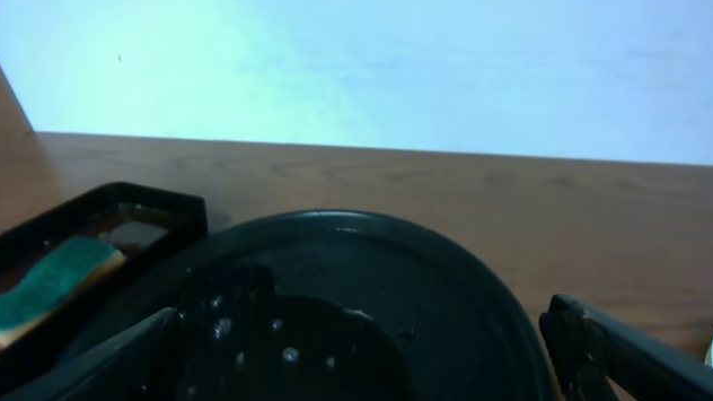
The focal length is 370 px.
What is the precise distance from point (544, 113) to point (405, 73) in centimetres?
21.0

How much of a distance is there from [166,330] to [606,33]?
0.58 m

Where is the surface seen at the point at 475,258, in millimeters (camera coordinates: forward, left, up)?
(341, -111, -53)

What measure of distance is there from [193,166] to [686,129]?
29.01 inches

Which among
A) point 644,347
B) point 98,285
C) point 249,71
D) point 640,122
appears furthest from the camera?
point 249,71

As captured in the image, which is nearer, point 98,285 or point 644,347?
point 644,347

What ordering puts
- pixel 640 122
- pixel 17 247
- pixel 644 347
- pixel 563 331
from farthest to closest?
1. pixel 640 122
2. pixel 17 247
3. pixel 563 331
4. pixel 644 347

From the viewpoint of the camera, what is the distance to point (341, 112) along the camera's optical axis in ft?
2.02

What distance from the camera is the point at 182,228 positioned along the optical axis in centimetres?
38.9

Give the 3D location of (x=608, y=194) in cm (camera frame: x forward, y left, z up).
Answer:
(45.8, -31.7, 0.7)

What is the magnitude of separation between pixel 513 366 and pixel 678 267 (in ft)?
0.72

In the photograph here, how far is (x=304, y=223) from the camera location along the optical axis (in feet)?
1.38

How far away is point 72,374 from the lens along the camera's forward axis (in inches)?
2.47

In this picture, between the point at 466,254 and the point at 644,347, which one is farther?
the point at 466,254

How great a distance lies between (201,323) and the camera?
312mm

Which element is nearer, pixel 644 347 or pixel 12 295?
pixel 644 347

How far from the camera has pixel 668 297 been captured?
0.31 meters

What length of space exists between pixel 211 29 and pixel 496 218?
539 millimetres

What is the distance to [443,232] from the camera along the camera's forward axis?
412mm

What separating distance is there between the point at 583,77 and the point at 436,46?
0.20 meters

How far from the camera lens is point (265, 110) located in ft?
2.14

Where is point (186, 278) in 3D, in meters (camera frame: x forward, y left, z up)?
(0.361, 0.169, -0.077)

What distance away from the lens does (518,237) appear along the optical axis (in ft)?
1.29
